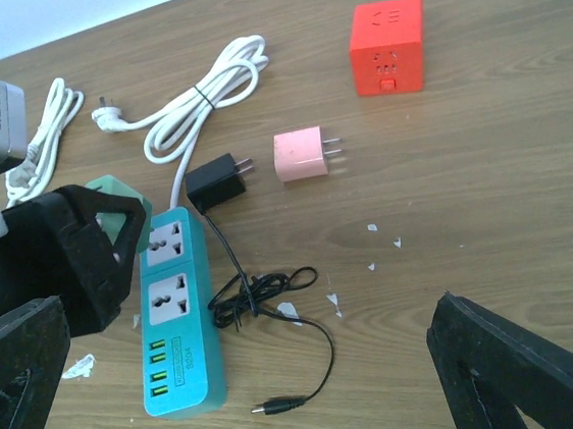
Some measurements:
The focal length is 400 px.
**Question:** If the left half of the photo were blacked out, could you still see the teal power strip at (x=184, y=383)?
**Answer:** no

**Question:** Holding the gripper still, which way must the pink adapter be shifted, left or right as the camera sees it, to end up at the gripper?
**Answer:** left

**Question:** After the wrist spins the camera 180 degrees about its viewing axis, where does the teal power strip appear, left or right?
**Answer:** right

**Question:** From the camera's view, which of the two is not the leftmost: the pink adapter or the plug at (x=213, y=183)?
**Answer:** the pink adapter

